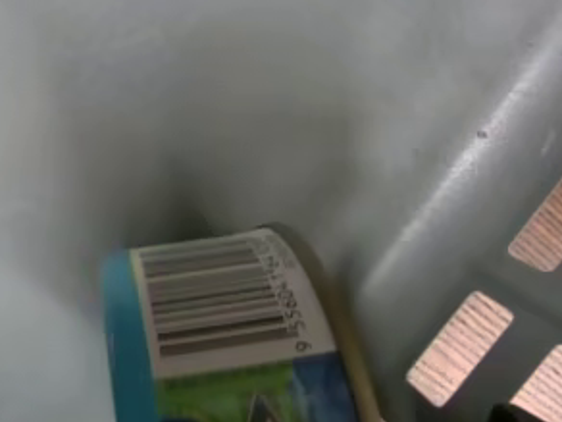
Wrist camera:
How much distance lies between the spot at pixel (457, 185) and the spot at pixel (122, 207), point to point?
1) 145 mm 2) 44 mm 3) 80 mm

3) 80 mm

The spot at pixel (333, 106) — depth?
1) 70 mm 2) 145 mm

2) 145 mm

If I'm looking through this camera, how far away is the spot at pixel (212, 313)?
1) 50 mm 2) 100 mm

2) 100 mm

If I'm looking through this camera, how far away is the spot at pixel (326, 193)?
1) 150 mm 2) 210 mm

1) 150 mm

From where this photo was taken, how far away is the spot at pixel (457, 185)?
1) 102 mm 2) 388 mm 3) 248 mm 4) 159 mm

4) 159 mm

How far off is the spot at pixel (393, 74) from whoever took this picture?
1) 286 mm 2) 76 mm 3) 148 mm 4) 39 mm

3) 148 mm

